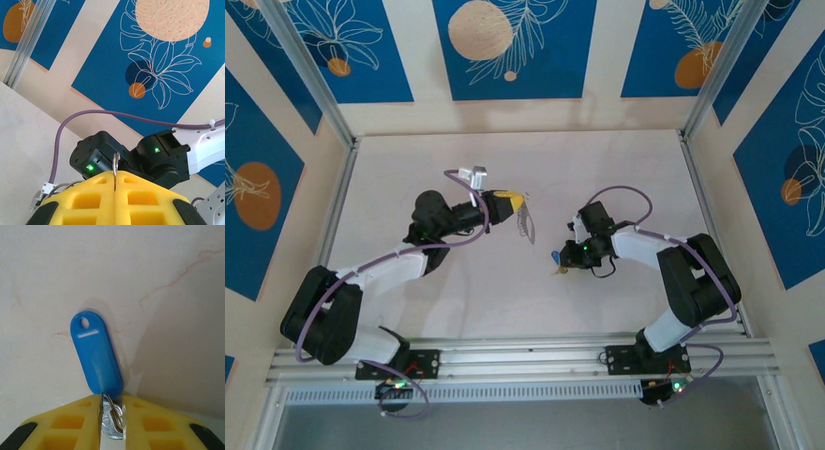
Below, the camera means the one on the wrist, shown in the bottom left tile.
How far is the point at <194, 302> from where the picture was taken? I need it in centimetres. 7.1 centimetres
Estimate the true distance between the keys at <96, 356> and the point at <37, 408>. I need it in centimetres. 8.1 centimetres
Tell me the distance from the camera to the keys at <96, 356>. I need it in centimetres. 9.2 centimetres
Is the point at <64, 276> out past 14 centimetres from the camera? No
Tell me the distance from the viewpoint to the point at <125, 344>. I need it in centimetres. 9.0 centimetres
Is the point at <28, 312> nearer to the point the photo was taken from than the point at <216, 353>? No
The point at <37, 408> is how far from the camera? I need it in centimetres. 13.8 centimetres
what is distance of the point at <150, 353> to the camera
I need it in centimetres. 8.5 centimetres
